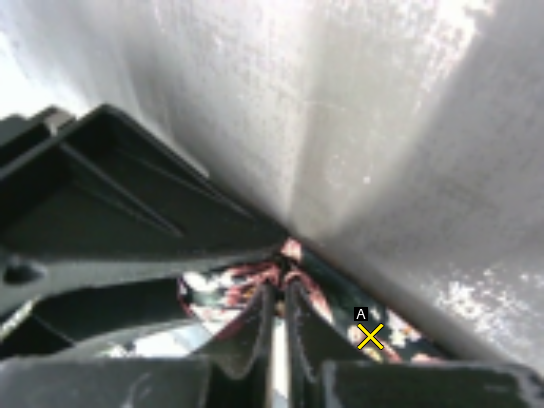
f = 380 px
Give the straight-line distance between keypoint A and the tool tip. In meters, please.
Keypoint A is 0.038 m away.

